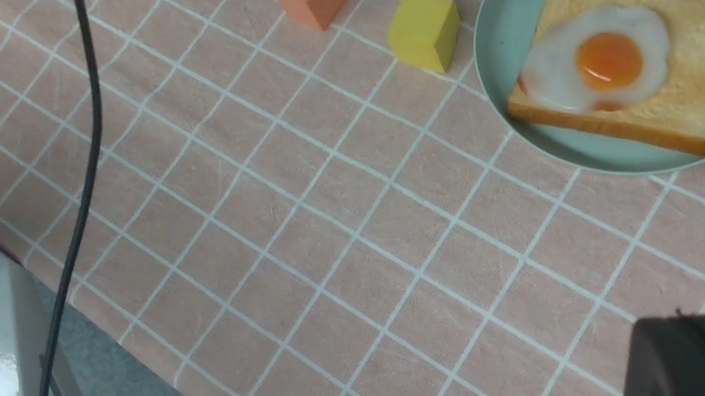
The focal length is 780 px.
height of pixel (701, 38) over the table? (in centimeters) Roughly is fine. 3 cm
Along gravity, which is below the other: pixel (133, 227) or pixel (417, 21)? Pixel (133, 227)
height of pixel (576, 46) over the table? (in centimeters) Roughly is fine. 3 cm
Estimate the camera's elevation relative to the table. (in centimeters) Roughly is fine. 45 cm
